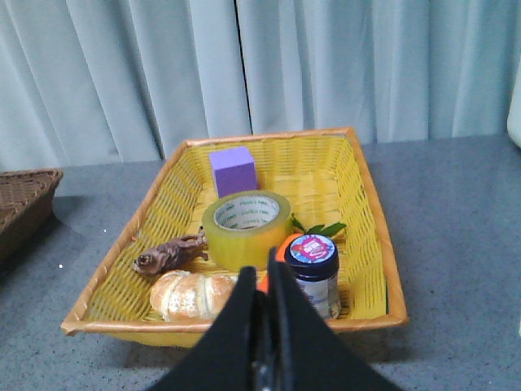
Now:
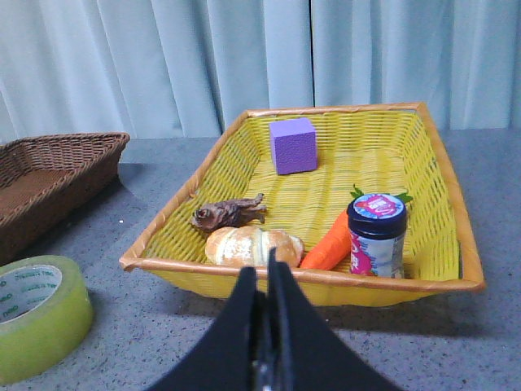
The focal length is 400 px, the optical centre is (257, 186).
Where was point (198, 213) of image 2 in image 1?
[140, 259]
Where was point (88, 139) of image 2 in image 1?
[17, 177]
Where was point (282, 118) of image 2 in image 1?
[221, 146]
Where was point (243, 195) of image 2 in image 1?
[187, 229]
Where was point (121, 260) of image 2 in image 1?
[63, 325]
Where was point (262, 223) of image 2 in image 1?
[206, 260]
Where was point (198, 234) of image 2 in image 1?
[142, 279]
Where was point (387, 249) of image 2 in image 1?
[323, 288]
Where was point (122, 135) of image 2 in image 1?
[54, 172]
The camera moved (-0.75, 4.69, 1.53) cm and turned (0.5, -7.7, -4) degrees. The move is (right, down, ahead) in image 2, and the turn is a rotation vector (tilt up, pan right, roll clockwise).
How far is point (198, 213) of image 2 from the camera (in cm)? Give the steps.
Same point in image 1: (140, 259)
Lens distortion: small
Without the rotation = (140, 259) rotated by (-0.5, 7.7, 4) degrees = (192, 254)
Disparity in y = 254 − 213 = 41 px
Pixels from centre = 254 − 186 = 68 px
Depth = (focal length × move down − pixels from centre × move ahead) / disparity = (400 × 4.69 − 68 × 1.53) / 41 = (1876 − 104.04) / 41 = 1771.96 / 41 = 43.2 cm
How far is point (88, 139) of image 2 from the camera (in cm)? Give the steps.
Same point in image 1: (17, 177)
Lens distortion: small
Without the rotation = (17, 177) rotated by (-0.5, 7.7, 4) degrees = (86, 167)
Disparity in y = 167 − 139 = 28 px
Pixels from centre = 167 − 186 = -19 px
Depth = (focal length × move down − pixels from centre × move ahead) / disparity = (400 × 4.69 − (-19) × 1.53) / 28 = (1876 − (-29.07)) / 28 = 1905.07 / 28 = 68.0 cm
